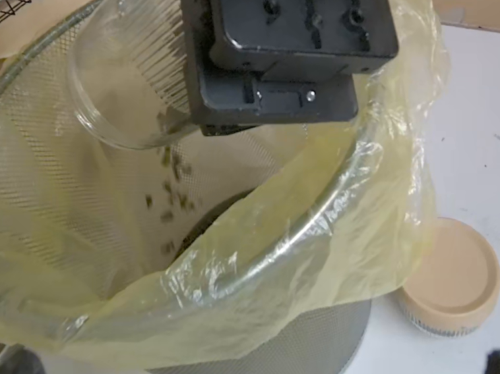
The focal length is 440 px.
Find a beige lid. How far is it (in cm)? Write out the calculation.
Pixel: (448, 297)
Endpoints: (427, 330), (481, 236)
Span in pixels = sqrt((481 - 427)^2 + (330 - 236)^2) = 108 px
True span: about 8.3 cm
Distance from the camera = focal length * true span / span in pixels = 440 * 8.3 / 108 = 33.8 cm
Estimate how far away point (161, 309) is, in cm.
16.9
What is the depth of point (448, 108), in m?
0.548
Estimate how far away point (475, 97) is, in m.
0.547
